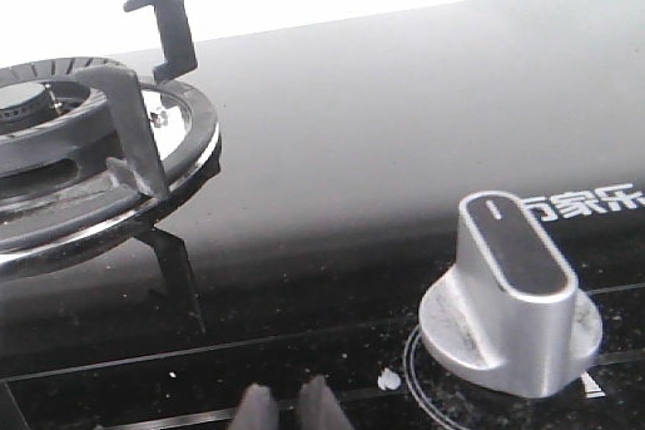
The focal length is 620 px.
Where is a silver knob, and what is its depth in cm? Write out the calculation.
Location: (507, 319)
Edges: (486, 386), (546, 233)
Apparent size = sqrt((546 - 486)^2 + (386 - 233)^2) = 164 px
Actual size ≈ 3.7 cm
Depth = focal length * actual size / apparent size = 620 * 3.7 / 164 = 14.0 cm
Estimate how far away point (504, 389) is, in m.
0.14
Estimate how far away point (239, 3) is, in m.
0.56
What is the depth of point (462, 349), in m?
0.15
